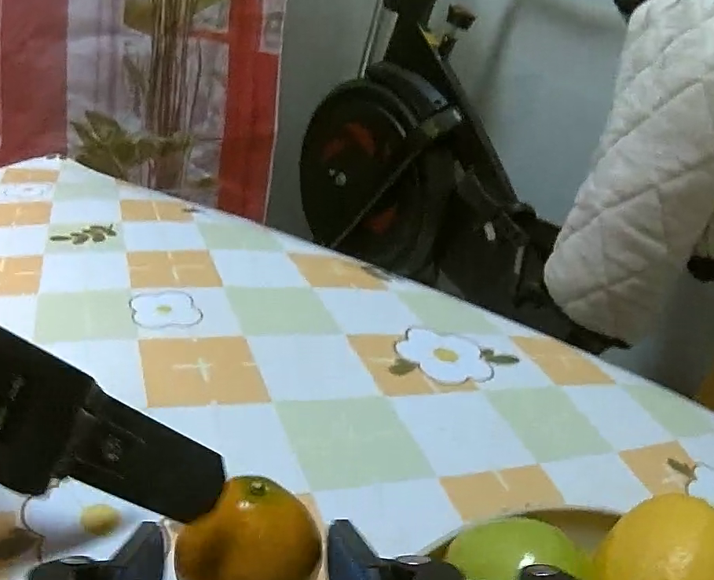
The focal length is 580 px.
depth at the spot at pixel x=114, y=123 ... 90.0 centimetres
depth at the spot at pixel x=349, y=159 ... 127.7 centimetres
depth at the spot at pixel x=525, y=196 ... 128.4 centimetres
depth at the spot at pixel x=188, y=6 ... 88.0 centimetres
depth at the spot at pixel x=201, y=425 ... 23.3 centimetres
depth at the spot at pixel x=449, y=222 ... 115.6 centimetres
